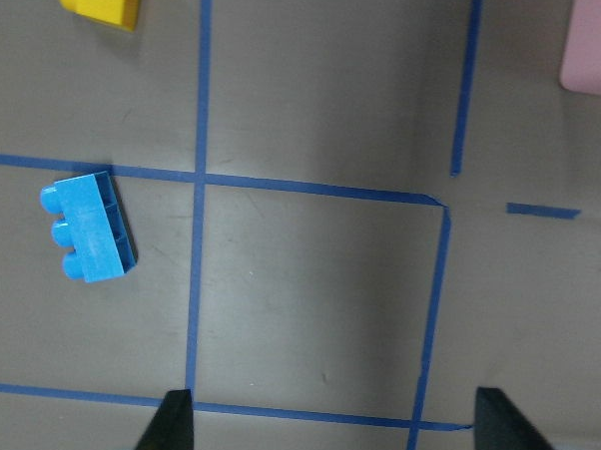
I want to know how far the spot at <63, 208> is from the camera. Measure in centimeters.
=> 40.7 centimetres.
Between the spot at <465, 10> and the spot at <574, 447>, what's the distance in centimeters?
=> 47.1 centimetres.
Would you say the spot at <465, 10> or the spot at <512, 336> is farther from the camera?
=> The spot at <512, 336>.
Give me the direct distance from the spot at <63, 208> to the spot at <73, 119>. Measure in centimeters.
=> 8.4 centimetres.
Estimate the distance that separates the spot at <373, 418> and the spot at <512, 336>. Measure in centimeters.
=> 16.8 centimetres.
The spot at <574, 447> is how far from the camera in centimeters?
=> 50.4 centimetres.
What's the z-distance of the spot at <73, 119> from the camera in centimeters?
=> 42.3 centimetres.
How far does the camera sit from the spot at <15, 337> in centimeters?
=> 46.4 centimetres.
